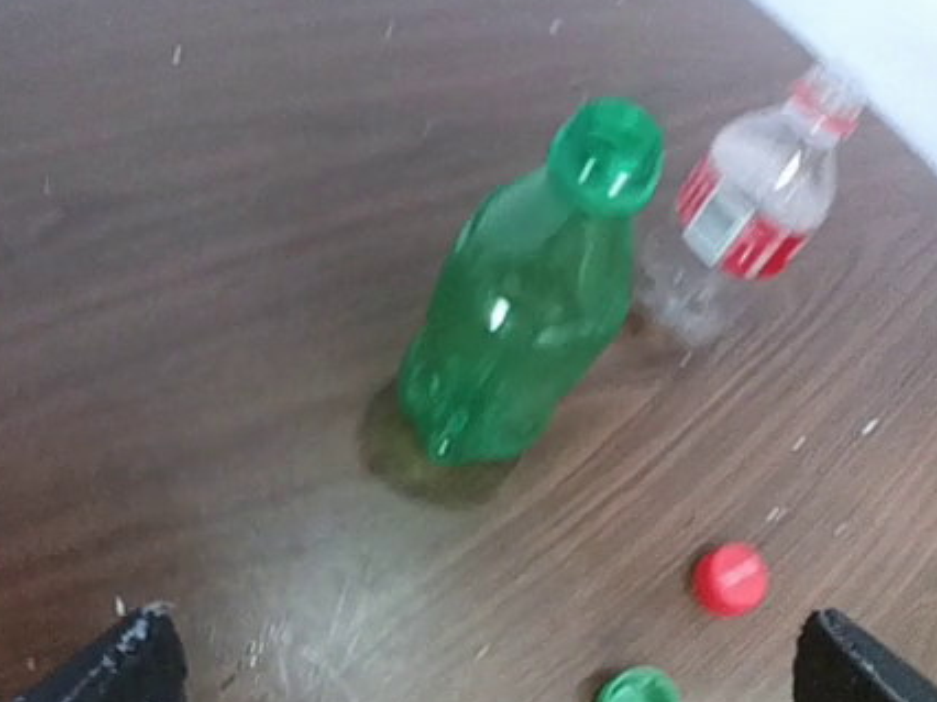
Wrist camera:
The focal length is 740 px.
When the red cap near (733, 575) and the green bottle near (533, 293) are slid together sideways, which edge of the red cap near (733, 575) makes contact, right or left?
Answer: Left
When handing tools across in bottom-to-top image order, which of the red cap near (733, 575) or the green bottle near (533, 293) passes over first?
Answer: The red cap
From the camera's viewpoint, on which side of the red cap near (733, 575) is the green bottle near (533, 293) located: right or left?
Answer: Left
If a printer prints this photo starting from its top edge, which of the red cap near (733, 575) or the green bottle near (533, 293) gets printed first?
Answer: The green bottle
